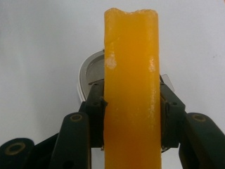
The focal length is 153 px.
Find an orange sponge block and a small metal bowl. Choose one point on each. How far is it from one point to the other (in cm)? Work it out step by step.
Orange sponge block: at (131, 87), depth ≈ 8.3 cm
Small metal bowl: at (87, 75), depth ≈ 16.0 cm
Offset across the image ≈ 3.9 cm
Depth offset = 16.0 − 8.3 = 7.7 cm
Distance = √(offset across the image² + depth offset²) = √(3.9² + 7.7²) = 8.6 cm
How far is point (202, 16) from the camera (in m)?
0.24
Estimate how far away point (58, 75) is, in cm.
21.5
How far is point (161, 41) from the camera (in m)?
0.23
